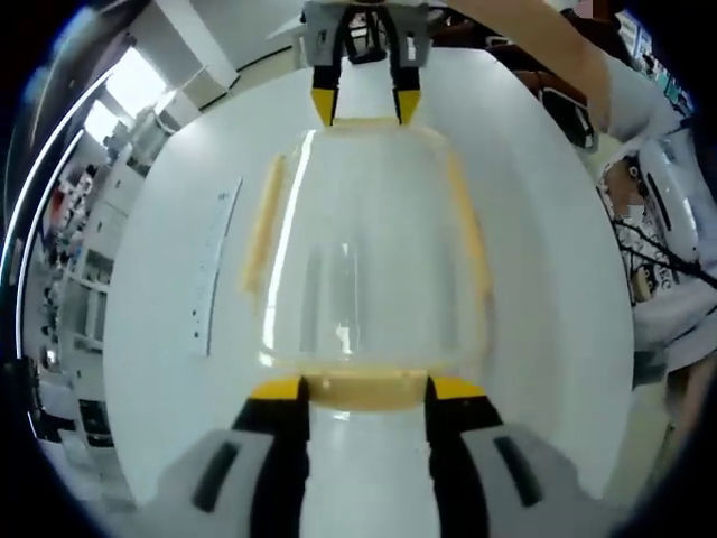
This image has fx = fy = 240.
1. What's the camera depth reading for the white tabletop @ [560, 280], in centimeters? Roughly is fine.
19 cm.
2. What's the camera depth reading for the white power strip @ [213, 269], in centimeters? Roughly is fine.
29 cm.
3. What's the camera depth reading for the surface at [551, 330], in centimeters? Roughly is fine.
18 cm.
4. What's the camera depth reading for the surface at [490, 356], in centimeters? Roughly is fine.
19 cm.
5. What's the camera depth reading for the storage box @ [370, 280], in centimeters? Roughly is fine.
21 cm.
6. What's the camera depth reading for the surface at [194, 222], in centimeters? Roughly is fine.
34 cm.
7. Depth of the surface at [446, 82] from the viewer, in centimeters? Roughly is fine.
33 cm.
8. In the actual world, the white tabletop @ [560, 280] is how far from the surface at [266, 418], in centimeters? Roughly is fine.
28 cm.
